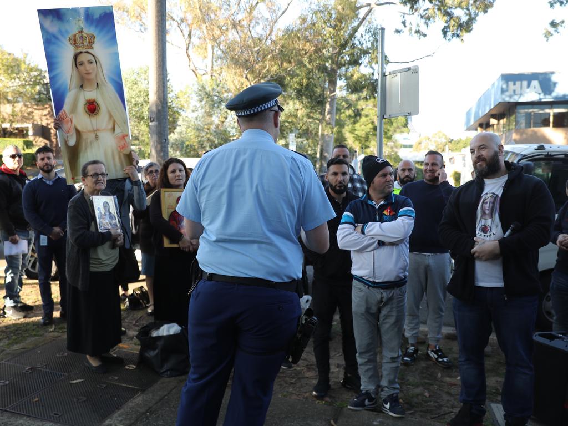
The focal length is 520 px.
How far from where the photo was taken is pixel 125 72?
36188 millimetres

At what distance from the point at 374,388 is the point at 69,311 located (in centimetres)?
281

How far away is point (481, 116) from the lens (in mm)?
43469

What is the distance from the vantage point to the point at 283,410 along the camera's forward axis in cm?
394

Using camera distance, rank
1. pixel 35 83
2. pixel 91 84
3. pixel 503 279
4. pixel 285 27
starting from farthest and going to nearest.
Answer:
pixel 35 83, pixel 285 27, pixel 91 84, pixel 503 279

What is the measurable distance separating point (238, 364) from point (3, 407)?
2552 mm

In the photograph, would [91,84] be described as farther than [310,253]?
Yes

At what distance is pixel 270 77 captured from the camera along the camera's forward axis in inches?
1051

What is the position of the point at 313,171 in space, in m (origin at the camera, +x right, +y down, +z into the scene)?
(0.14, -0.21, 2.56)

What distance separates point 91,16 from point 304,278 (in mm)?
3347

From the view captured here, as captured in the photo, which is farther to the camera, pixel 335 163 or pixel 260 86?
pixel 335 163

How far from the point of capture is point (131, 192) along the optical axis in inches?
237

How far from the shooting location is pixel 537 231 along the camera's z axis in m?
3.35

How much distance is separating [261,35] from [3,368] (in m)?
24.3

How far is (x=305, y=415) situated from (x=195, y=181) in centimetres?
218

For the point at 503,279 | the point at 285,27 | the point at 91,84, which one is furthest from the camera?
the point at 285,27

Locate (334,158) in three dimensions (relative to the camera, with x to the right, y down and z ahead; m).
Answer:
(0.46, -0.50, 4.70)

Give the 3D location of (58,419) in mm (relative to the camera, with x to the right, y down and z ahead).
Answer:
(-1648, 1510, 3775)

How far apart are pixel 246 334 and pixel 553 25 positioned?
1763cm

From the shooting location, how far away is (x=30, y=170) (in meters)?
35.0

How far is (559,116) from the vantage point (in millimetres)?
34750

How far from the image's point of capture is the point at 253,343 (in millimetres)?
2434

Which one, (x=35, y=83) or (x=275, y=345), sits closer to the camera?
(x=275, y=345)
